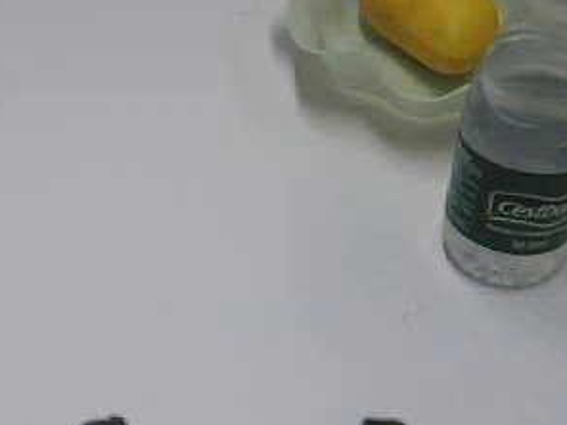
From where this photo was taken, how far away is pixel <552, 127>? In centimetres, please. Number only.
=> 39.8
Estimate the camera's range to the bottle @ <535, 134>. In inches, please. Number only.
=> 15.8
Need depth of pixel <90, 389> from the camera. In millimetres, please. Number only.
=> 413
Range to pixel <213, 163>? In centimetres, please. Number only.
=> 52.4
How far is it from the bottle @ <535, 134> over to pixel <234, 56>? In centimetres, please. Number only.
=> 24.8
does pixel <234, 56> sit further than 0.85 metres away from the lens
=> no
